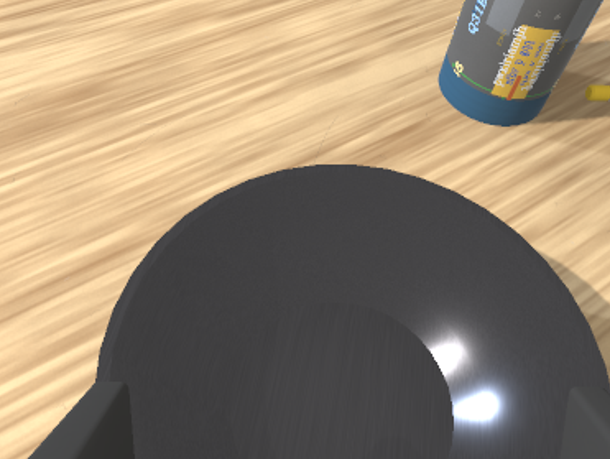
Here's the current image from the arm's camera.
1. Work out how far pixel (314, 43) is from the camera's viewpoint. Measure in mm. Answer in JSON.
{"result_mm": 265}
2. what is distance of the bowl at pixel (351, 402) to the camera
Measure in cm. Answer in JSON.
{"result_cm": 16.6}
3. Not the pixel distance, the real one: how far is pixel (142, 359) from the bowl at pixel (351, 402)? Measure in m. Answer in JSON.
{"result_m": 0.061}
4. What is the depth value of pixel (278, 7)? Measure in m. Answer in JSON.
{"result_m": 0.279}
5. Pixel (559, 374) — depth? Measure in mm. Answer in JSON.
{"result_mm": 149}
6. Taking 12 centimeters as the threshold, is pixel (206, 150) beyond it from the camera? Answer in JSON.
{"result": true}
